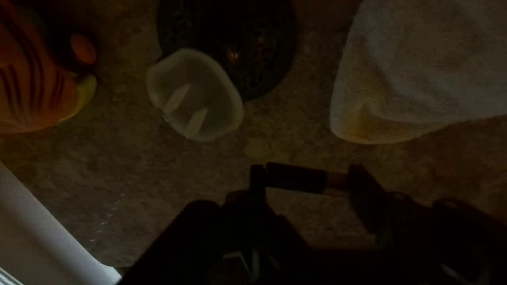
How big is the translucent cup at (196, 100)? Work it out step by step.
True size ≈ 4.0 cm
Opposite edges: (168, 56), (220, 136)
Size in pixels = √((220 - 168)² + (136 - 56)²) = 95 px
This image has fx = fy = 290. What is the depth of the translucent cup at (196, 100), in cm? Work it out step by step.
Depth = focal length × true size / size in pixels = 290 × 4.0 / 95 = 12.2 cm
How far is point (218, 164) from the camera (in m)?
0.261
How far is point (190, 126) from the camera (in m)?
0.129
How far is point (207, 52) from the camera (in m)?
0.112
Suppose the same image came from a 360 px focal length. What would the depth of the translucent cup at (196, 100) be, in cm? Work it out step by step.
Depth = focal length × true size / size in pixels = 360 × 4.0 / 95 = 15.2 cm
